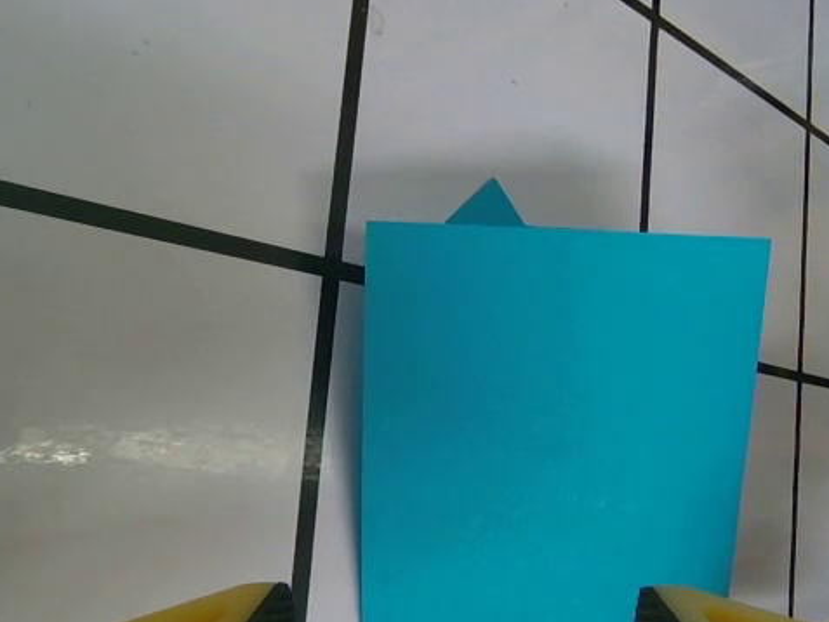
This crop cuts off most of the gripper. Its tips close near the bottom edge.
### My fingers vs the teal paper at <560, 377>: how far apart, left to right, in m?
right 0.021 m

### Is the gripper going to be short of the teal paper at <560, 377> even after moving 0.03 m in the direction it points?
yes

